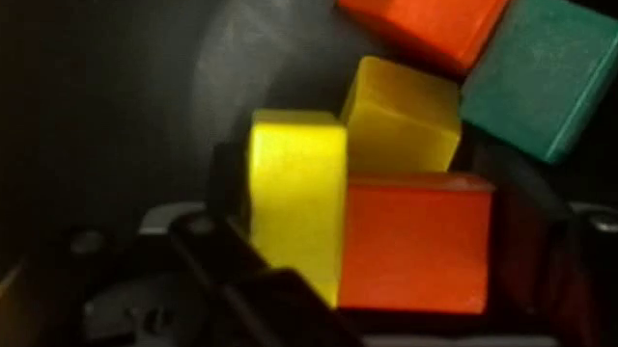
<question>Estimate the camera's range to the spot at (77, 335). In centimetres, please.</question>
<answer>9.7 cm</answer>
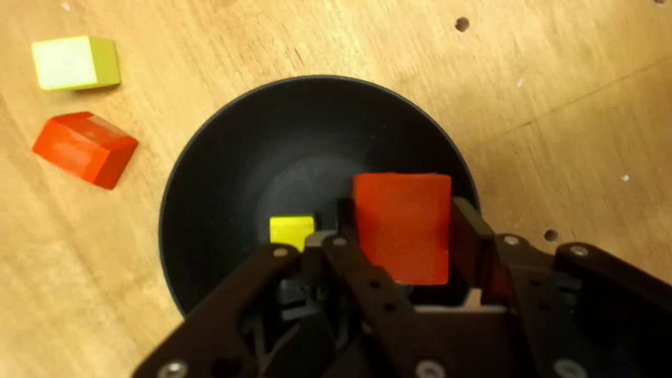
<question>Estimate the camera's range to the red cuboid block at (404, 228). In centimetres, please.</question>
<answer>15.9 cm</answer>
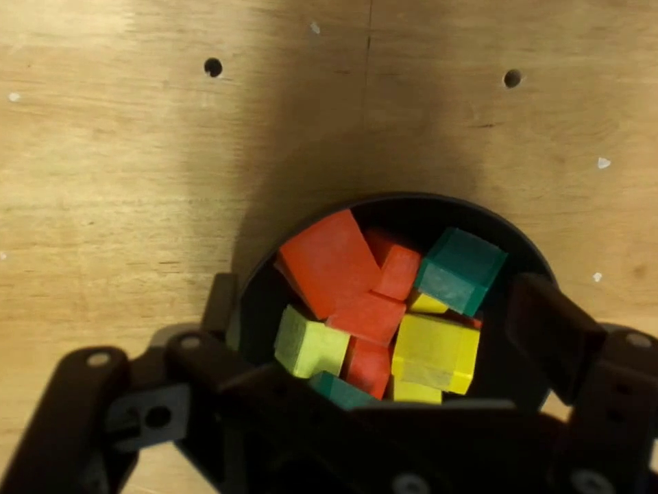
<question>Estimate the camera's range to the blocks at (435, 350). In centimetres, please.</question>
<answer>27.1 cm</answer>
